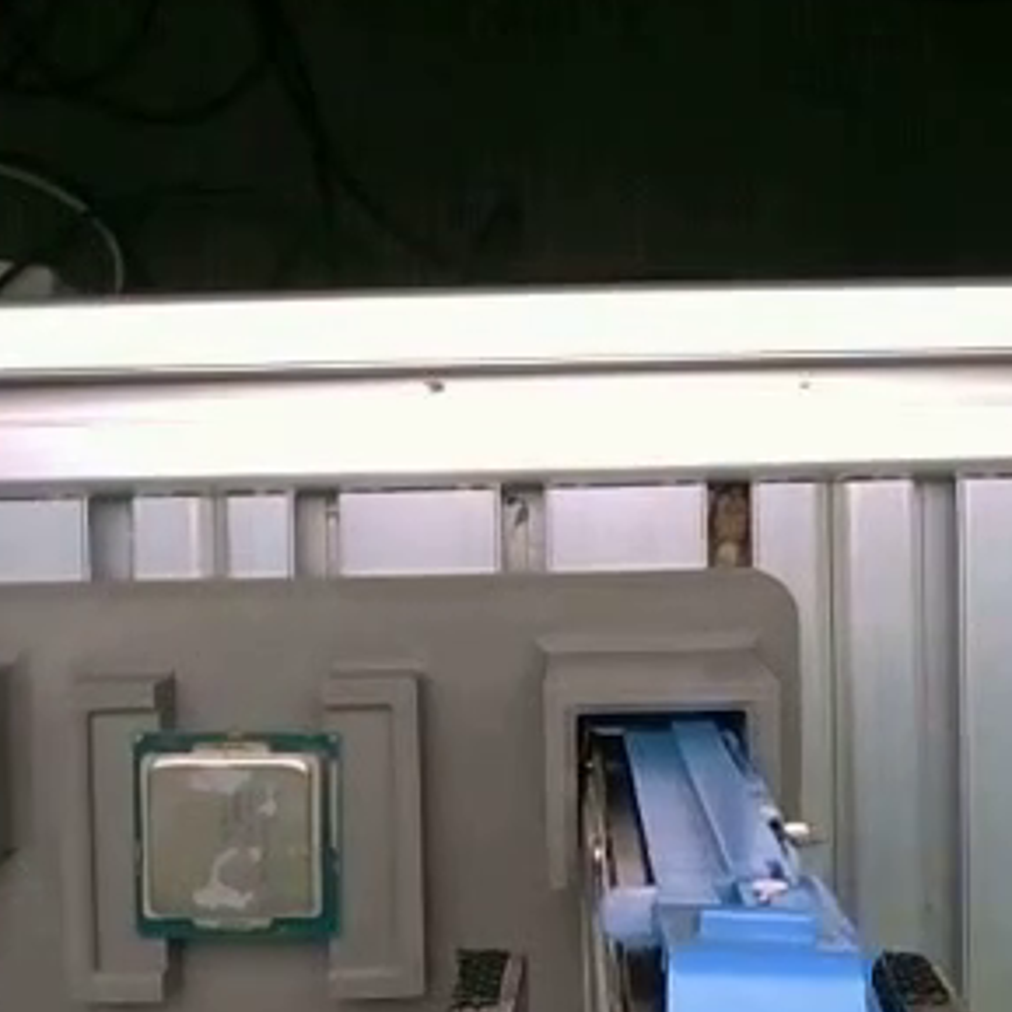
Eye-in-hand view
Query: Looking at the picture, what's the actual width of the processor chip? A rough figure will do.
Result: 35 mm
